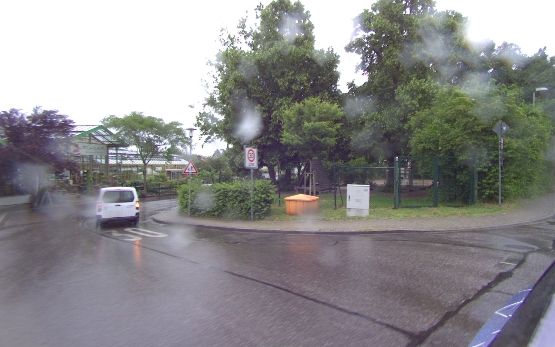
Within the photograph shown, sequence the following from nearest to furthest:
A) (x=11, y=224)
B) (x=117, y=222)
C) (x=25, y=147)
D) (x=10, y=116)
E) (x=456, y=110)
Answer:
(x=456, y=110)
(x=117, y=222)
(x=11, y=224)
(x=25, y=147)
(x=10, y=116)

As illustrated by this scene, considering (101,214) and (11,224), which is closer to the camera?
(101,214)

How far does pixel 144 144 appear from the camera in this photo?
29351 mm

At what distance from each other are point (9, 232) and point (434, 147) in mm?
18714

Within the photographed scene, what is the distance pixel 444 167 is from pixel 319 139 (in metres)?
6.18

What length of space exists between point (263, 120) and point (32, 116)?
1626cm

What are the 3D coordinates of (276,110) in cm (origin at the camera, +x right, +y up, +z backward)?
(18, 362, -1815)

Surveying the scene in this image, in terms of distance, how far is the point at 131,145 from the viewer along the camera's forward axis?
3431 cm

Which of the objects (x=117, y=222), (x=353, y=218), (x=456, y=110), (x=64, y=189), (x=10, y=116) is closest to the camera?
(x=353, y=218)

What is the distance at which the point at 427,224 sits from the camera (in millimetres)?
8656

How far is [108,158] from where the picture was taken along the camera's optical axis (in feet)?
113

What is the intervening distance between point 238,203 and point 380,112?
1161 centimetres

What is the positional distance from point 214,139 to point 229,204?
55.0ft

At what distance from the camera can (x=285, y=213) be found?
1215 cm

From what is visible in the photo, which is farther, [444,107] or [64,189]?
[64,189]

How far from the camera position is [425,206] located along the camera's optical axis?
11310mm

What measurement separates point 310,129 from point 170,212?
10.4 m

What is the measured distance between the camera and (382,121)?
1757 centimetres

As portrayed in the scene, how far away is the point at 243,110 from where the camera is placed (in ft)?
80.3

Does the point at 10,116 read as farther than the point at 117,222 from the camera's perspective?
Yes

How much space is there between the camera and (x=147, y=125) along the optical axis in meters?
26.8

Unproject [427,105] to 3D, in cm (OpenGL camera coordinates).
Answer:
(864, 346, -1608)

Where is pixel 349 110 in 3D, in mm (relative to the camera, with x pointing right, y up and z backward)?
(5485, 4141, -20780)
